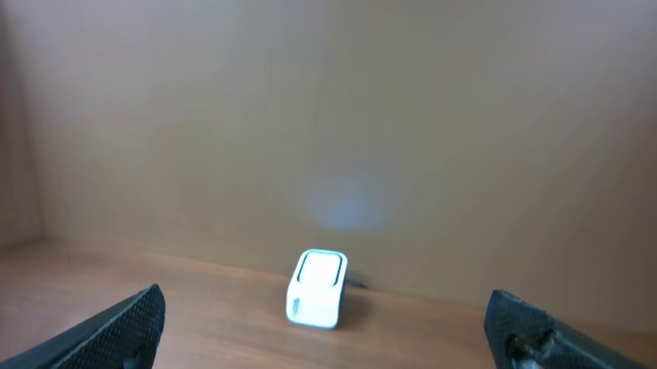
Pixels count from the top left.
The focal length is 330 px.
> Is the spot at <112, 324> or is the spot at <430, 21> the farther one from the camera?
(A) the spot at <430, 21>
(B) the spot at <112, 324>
(A) the spot at <430, 21>
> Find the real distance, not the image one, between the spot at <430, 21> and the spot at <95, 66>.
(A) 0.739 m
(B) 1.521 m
(A) 0.739 m
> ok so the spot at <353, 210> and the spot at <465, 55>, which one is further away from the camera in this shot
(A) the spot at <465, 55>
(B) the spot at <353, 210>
(B) the spot at <353, 210>
